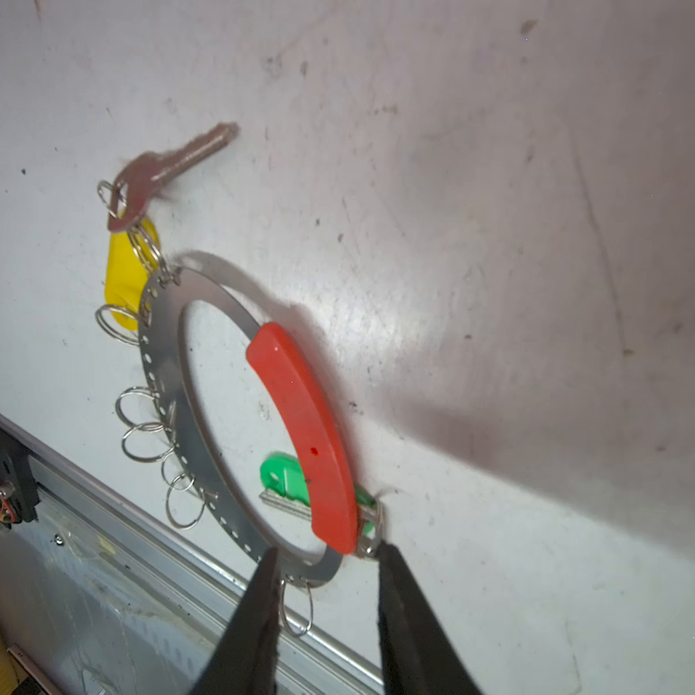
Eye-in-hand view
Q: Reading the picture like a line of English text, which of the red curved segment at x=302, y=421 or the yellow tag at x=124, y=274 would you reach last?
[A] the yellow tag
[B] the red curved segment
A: B
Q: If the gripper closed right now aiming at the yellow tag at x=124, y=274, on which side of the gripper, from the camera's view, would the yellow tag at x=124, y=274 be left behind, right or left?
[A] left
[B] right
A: A
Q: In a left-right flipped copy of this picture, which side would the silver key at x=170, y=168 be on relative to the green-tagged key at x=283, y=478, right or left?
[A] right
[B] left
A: A
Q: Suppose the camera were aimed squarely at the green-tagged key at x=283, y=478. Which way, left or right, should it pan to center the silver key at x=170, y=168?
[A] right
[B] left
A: B
